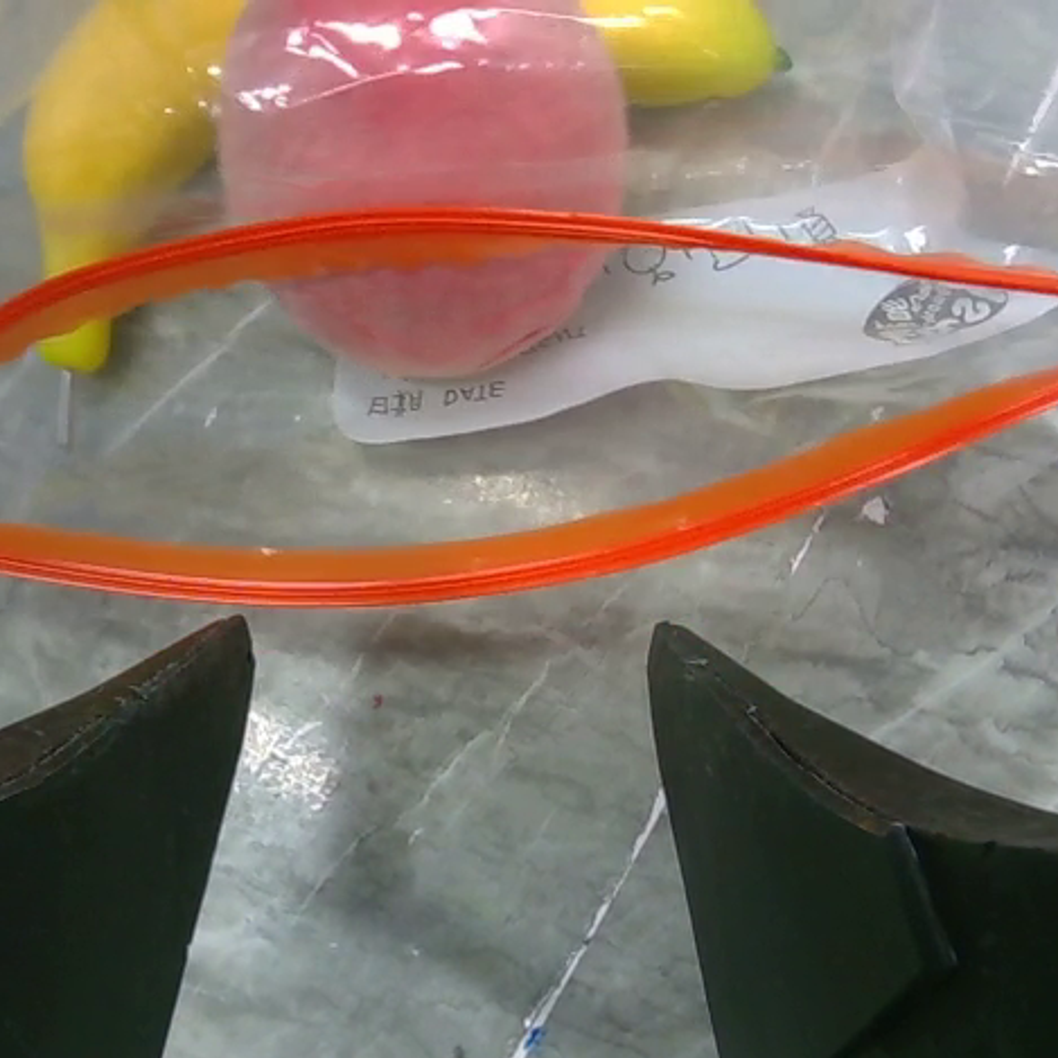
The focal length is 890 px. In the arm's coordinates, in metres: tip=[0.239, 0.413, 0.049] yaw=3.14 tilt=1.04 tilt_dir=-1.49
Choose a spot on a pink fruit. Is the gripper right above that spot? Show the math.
Pink fruit: pixel (362, 102)
Spot straight below the gripper: (478, 653)
Offset right in the picture ≈ -0.010 m
Offset up in the picture ≈ 0.088 m
Picture right, in the arm's axes = (cos(yaw), sin(yaw)) = (cos(3.14), sin(3.14)) = (-1.000, 0.002)
Picture up, in the arm's axes = (-sin(yaw), cos(yaw)) = (-0.002, -1.000)
Move = offset right · picture right + offset up · picture up = -0.010 · (-1.000, 0.002) + 0.088 · (-0.002, -1.000) = (0.010, -0.088) m
Goal = tip + move = (0.239, 0.413) + (0.010, -0.088) = (0.249, 0.325) m
Length of the move = √(0.010² + (-0.088)²) = 0.089 m
Lined up (within 0.02 m)? 0.089 ≥ 0.02, so no
